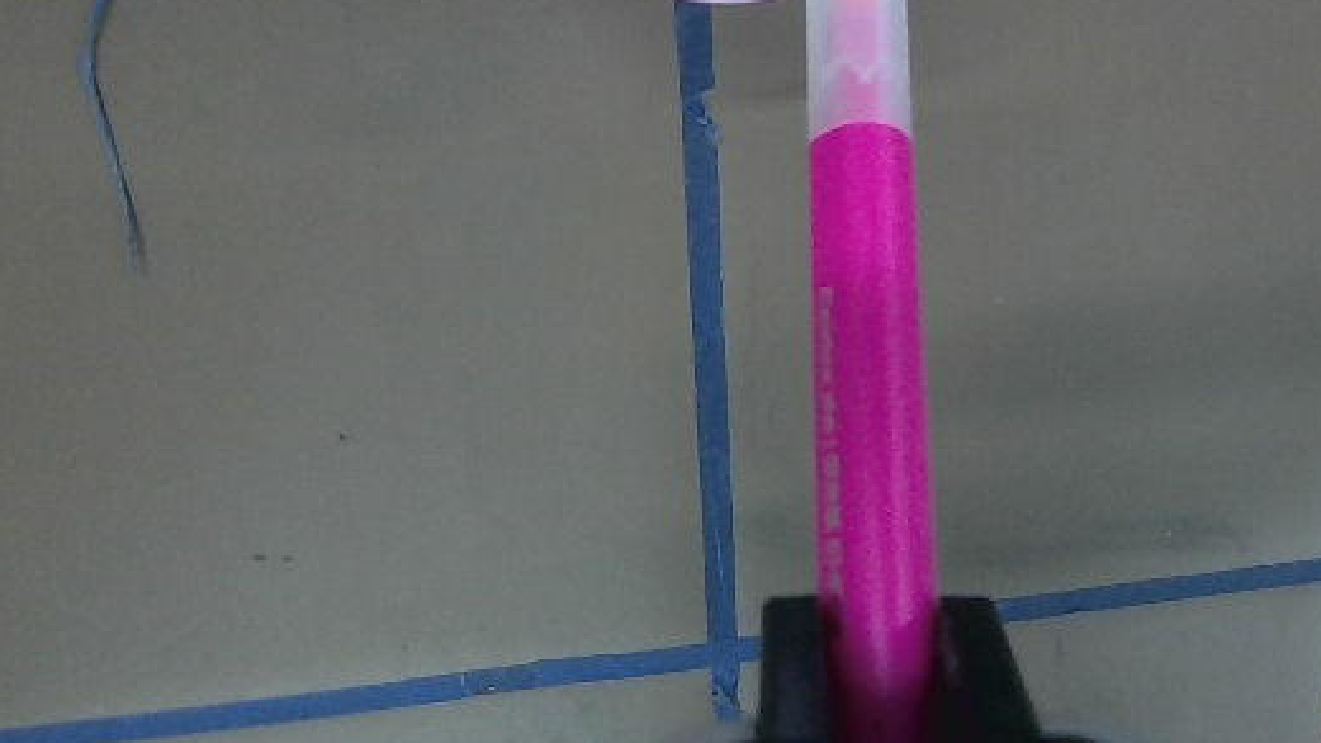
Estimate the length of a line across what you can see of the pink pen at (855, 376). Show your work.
True size ≈ 1.5 cm
Edges: (816, 379), (925, 373)
Apparent size = √((925 − 816)² + (379 − 373)²) = 109 px
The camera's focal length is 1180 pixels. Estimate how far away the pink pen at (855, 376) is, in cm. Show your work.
Distance from the camera = focal length × true size ÷ apparent size = 1180 × 1.5 ÷ 109 = 16.2 cm
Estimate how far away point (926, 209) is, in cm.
35.8
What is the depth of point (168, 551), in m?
0.349
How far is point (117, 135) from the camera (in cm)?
31.0
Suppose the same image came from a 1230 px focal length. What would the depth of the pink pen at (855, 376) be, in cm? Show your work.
Distance from the camera = focal length × true size ÷ apparent size = 1230 × 1.5 ÷ 109 = 16.9 cm
